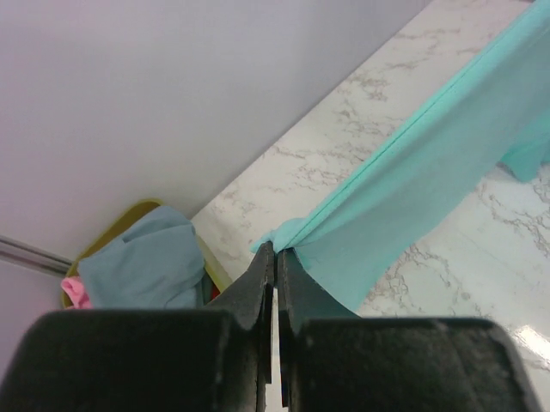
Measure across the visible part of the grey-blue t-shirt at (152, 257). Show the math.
True size ≈ 18.1 cm
Opposite edges: (86, 257), (202, 257)
Size in the image = 202 - 86 = 116 px
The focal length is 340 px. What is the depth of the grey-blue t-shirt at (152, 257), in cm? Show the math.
Distance = focal length * true size / size in the image = 340 * 18.1 / 116 = 53.1 cm
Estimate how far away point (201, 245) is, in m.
0.639
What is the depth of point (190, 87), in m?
0.638
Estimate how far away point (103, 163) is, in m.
0.630
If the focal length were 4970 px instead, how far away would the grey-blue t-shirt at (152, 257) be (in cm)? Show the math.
Distance = focal length * true size / size in the image = 4970 * 18.1 / 116 = 775.5 cm
